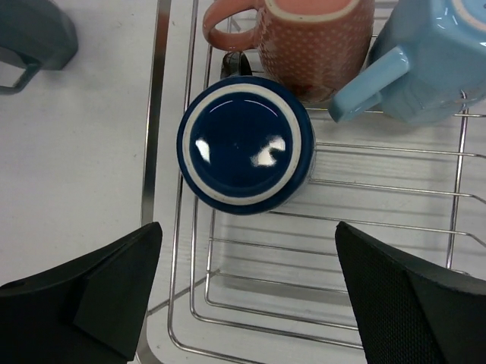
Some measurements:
How far forward until the jaws are level with the dish rack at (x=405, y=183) in cm? Roughly is fine. 8 cm.
gripper axis vs the salmon-pink mug at (x=311, y=43): inside 3.8 cm? Answer yes or no. No.
sideways offset the dish rack vs gripper
I need it in cm. Roughly is fine. 14 cm right.
Should you shift left or right to be lined up with the light blue mug at (x=426, y=72)? Right.
The dark blue cup — how far ahead of the fingertips along the approach axis in cm? Roughly is fine. 5 cm.
